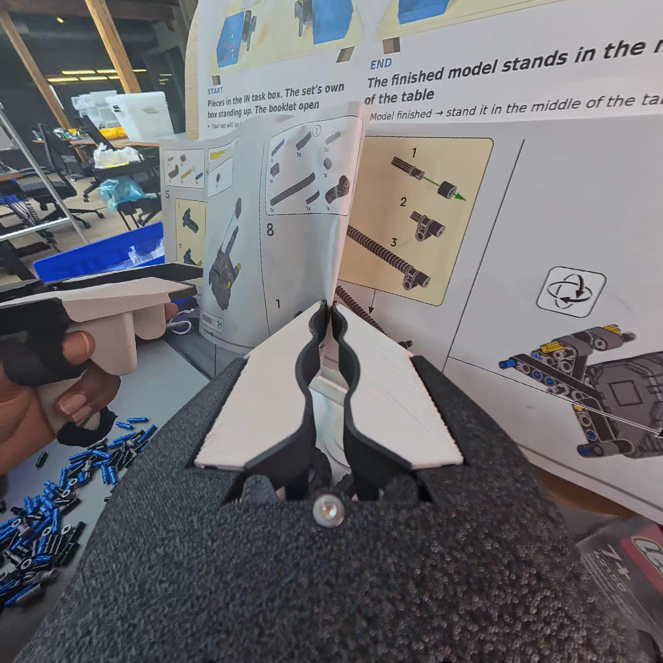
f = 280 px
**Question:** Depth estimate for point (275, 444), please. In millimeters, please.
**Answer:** 67 mm

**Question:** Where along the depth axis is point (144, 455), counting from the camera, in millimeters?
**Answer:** 65 mm

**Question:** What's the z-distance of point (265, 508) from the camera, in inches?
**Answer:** 2.0 in

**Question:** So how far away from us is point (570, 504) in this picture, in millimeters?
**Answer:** 118 mm

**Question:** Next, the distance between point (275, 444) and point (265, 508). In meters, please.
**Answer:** 0.016 m

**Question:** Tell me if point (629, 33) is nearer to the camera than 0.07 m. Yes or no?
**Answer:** no

